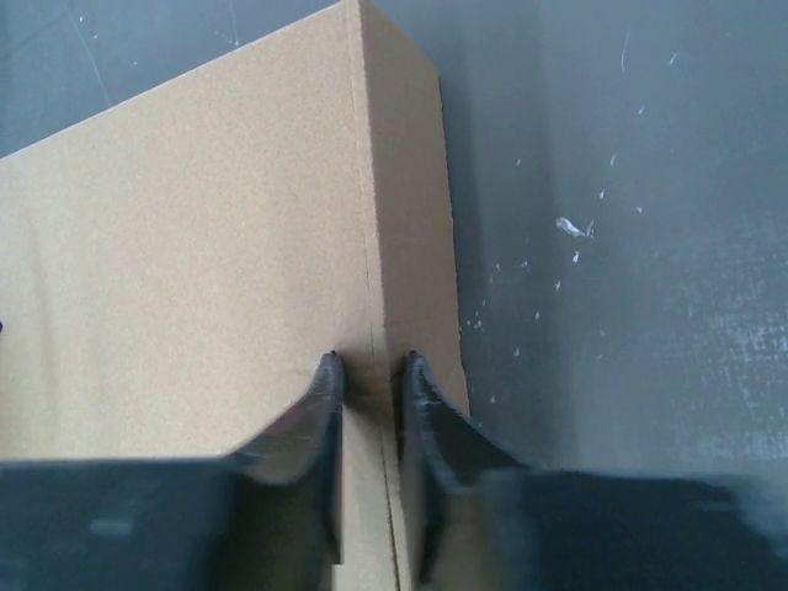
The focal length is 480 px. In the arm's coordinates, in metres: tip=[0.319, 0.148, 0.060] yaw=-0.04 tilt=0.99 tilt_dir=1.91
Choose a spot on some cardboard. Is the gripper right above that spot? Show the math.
Cardboard: at (244, 222)
Going straight down, the gripper lands at: (381, 365)
Error right in the image ≈ -0.044 m
Error up in the image ≈ 0.045 m
Image right, in the arm's axes = (cos(yaw), sin(yaw)) = (cos(-0.04), sin(-0.04)) = (0.999, -0.040)
Image up, in the arm's axes = (-sin(yaw), cos(yaw)) = (0.040, 0.999)
Move = error right * image right + error up * image up = -0.044 * (0.999, -0.040) + 0.045 * (0.040, 0.999) = (-0.042, 0.047) m
Target = tip + move = (0.319, 0.148) + (-0.042, 0.047) = (0.277, 0.195) m
Length of the move = sqrt((-0.042)^2 + 0.047^2) = 0.063 m
Lined up (within 0.02 m)? 0.063 >= 0.02, so no
